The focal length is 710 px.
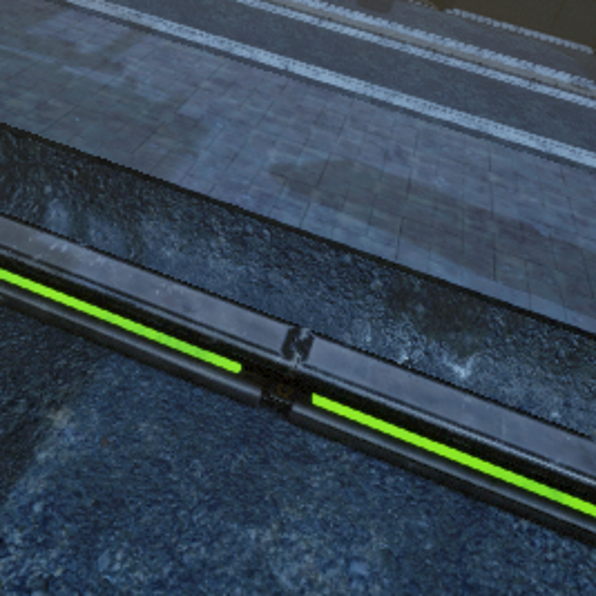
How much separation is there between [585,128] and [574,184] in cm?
312

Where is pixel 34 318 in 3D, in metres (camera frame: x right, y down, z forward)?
(-3.08, 0.22, 8.10)

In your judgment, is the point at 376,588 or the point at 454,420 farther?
the point at 454,420

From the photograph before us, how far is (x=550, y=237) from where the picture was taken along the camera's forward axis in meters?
10.8

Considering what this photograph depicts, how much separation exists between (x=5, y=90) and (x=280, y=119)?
14.4 ft

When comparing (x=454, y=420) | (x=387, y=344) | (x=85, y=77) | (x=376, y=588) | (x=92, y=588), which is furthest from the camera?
(x=85, y=77)

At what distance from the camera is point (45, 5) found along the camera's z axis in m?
12.9

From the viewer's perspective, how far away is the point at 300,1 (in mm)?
17585

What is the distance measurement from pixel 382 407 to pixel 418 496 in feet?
3.15

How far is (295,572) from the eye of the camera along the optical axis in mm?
6810

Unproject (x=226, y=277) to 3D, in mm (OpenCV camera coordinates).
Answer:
(-944, -293, 9127)

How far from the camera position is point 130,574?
6.29 m

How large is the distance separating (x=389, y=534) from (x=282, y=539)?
1.09 m

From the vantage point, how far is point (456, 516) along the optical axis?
786cm

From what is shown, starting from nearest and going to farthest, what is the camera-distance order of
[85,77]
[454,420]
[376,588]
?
[376,588] < [454,420] < [85,77]

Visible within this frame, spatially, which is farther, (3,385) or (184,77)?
(184,77)

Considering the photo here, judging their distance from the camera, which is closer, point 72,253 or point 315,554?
point 315,554

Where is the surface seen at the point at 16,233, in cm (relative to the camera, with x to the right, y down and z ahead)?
(-331, -76, 801)

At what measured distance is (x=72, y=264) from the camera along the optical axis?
7889 mm

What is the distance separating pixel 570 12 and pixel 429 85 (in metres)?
8.51

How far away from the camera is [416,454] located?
804 centimetres

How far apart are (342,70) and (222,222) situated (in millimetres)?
6475

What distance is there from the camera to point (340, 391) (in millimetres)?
7762
